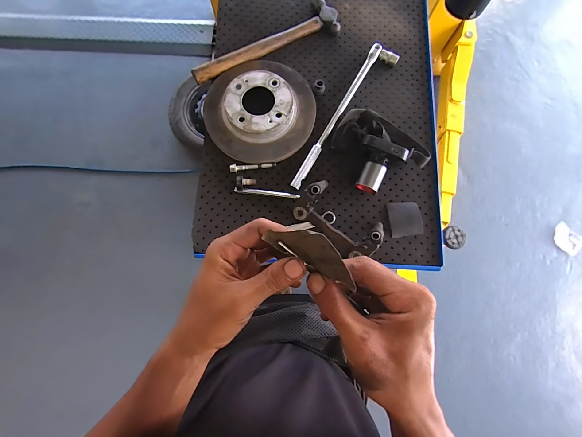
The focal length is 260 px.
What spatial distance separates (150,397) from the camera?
0.841ft

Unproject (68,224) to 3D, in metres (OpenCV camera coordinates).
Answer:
(-1.264, 0.036, 1.496)

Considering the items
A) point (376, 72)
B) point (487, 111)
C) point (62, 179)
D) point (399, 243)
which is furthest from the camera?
point (487, 111)

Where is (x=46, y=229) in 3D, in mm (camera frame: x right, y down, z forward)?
(-1363, 61, 1470)

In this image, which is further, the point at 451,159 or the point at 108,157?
the point at 108,157

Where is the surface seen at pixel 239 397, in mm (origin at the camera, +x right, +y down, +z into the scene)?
(-57, 201, 296)

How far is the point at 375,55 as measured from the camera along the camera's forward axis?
1.847 ft

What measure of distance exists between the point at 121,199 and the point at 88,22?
55.75 inches

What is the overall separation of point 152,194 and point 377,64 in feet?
4.753

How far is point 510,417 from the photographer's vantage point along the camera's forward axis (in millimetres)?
1330

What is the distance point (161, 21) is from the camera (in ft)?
5.962

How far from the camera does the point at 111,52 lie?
175.7 cm

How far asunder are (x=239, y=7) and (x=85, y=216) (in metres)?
1.467

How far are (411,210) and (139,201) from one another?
1563mm

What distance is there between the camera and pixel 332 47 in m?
0.589

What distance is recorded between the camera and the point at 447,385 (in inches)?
55.23

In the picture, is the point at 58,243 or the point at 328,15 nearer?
the point at 328,15

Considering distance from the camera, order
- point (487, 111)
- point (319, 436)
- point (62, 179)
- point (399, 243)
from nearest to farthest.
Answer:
point (319, 436) < point (399, 243) < point (62, 179) < point (487, 111)

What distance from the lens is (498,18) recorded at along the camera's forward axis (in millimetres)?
1873

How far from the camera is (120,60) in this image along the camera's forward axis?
67.32 inches

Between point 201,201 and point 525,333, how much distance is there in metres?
1.834

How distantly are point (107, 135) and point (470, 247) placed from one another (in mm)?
2351
